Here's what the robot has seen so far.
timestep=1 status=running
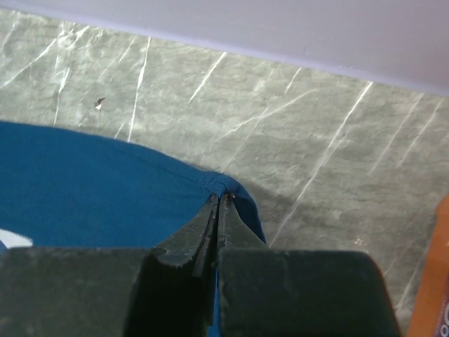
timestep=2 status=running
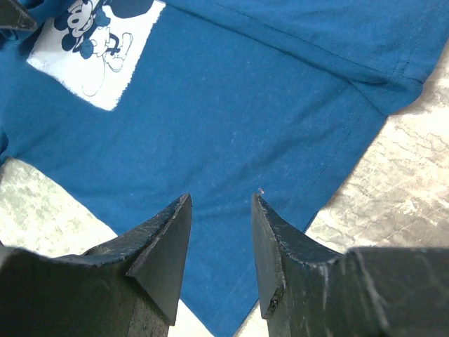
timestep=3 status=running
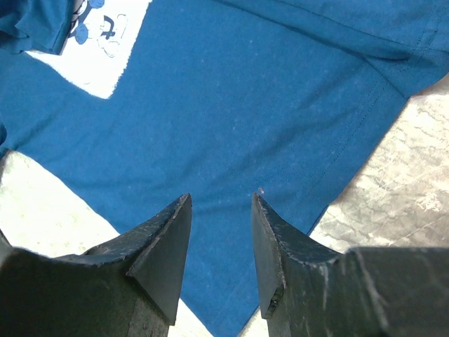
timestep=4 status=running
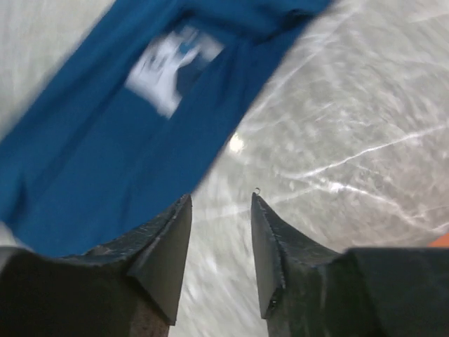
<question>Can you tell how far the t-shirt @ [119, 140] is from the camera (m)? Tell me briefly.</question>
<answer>Close to 0.371 m.</answer>
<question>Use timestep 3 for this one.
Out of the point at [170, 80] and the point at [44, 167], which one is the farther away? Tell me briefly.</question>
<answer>The point at [44, 167] sits farther back.</answer>
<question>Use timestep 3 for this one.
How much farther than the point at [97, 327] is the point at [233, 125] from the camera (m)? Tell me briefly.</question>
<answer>Something like 0.202 m.</answer>
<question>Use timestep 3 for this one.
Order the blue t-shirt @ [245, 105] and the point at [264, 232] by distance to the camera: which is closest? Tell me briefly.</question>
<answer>Looks like the point at [264, 232].</answer>
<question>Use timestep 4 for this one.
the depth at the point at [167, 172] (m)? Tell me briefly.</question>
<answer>It's 0.362 m away.</answer>
